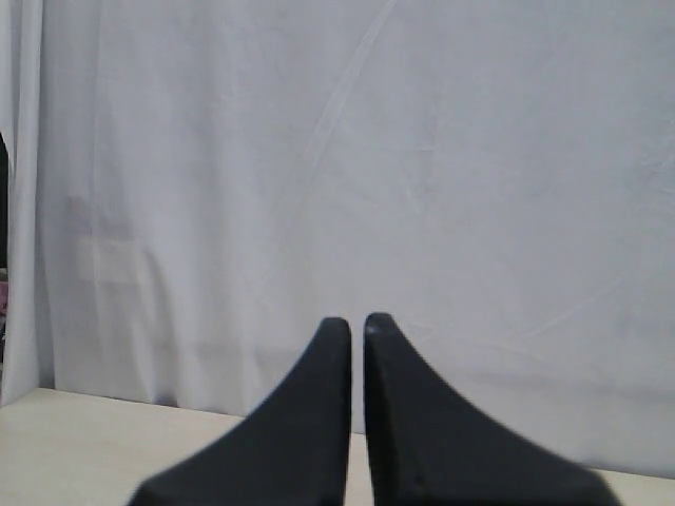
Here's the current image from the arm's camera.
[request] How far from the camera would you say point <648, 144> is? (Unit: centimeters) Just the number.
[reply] 63.6
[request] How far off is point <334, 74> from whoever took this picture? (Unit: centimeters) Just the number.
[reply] 70.6
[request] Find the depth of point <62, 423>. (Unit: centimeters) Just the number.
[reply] 83.9
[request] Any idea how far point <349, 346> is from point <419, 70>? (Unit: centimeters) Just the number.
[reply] 62.9
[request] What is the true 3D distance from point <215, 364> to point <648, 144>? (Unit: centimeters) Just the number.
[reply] 69.6
